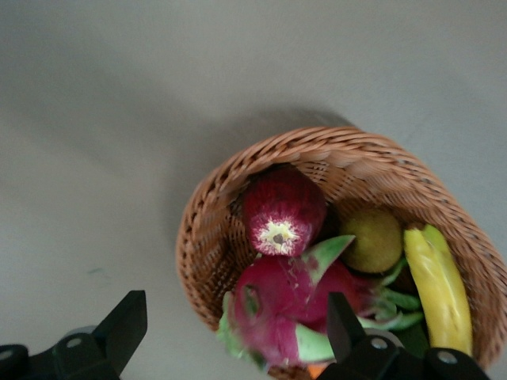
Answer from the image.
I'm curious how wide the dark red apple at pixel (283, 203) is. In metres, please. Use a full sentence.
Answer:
In reality, the dark red apple at pixel (283, 203) is 0.067 m wide.
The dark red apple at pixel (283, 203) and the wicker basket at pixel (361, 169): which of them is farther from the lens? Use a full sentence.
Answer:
Measured from the camera, the farther of the dark red apple at pixel (283, 203) and the wicker basket at pixel (361, 169) is the wicker basket.
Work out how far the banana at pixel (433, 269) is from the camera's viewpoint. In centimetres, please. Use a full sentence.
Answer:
The banana at pixel (433, 269) sits 27.1 cm from the camera.
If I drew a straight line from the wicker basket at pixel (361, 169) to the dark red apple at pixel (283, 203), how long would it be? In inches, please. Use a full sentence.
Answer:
In the real scene, the wicker basket at pixel (361, 169) and the dark red apple at pixel (283, 203) are separated by 3.6 in, point to point.
